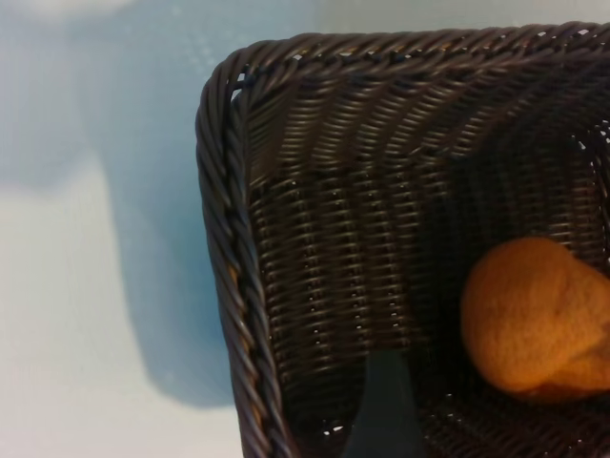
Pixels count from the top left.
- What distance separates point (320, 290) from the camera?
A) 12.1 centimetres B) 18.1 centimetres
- B
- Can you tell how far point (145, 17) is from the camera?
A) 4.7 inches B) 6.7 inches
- B
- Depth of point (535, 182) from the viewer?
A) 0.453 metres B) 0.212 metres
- B
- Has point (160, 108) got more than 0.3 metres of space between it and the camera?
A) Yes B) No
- B
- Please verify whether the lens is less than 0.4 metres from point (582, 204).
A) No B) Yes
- B
